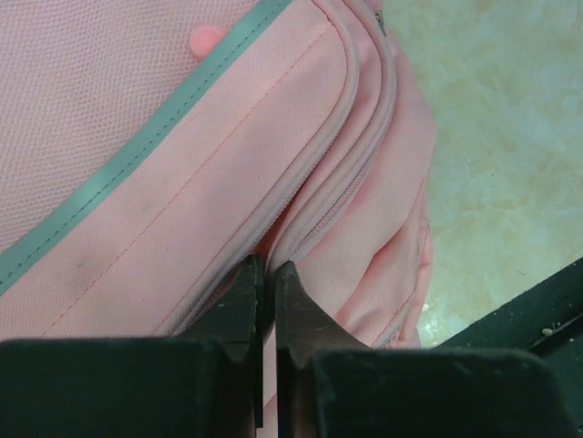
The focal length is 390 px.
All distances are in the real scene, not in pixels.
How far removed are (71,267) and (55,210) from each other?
24 mm

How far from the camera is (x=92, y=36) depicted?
0.159 m

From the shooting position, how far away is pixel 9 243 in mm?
147

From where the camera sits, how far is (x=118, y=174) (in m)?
0.151

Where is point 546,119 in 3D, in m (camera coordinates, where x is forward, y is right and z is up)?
(0.296, 0.186, 0.073)

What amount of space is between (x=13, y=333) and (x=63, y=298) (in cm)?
2.3

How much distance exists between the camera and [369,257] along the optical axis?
6.64 inches

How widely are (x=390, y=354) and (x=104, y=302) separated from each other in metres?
0.133

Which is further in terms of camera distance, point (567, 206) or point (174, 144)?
point (567, 206)

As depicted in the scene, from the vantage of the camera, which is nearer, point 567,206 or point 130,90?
point 130,90

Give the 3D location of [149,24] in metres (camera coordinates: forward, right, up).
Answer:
(0.160, -0.059, 0.081)

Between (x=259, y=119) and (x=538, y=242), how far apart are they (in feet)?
0.754

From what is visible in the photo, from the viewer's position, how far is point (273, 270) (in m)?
0.135

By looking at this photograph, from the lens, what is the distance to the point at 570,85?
0.303m

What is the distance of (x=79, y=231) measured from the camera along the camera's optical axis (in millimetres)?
146

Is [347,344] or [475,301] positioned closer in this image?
[347,344]

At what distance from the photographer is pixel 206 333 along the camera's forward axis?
0.079 meters

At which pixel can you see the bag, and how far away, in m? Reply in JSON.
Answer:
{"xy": [105, 164], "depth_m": 0.152}
